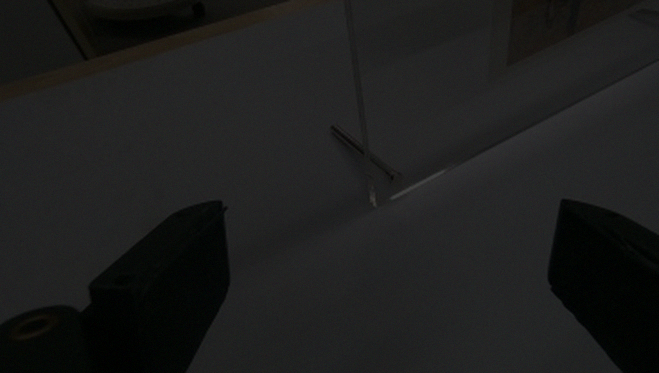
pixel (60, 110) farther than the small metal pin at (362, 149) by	55 mm
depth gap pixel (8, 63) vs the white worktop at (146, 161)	861 mm
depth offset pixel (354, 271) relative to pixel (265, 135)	-72 mm
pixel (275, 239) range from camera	206 mm
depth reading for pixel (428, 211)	211 mm
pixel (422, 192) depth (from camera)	220 mm
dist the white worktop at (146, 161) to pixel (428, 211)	177 mm
